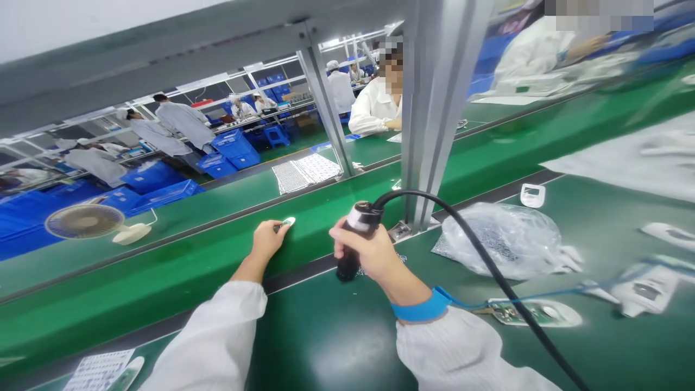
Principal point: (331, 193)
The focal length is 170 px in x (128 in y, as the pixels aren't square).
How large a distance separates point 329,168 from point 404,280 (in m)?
0.611

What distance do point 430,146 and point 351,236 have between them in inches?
6.54

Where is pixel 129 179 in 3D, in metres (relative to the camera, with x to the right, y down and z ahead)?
(-4.099, -0.381, 3.407)

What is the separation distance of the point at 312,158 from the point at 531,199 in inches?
30.78

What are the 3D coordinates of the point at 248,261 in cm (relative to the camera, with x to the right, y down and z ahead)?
(-17.2, 18.8, 35.2)

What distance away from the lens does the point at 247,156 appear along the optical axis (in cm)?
319.1

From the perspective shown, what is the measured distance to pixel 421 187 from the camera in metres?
0.242

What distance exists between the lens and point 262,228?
17.09 inches

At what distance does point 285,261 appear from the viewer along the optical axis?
0.438 m

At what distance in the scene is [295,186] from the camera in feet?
2.188

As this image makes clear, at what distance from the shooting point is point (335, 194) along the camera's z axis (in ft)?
1.961

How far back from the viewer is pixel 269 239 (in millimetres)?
405

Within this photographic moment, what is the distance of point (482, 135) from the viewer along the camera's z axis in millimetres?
1531

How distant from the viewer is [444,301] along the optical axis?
0.641ft

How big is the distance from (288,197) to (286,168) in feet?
0.919

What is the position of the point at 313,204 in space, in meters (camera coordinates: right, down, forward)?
(-0.058, 0.048, 0.578)

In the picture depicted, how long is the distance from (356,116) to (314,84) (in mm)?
529
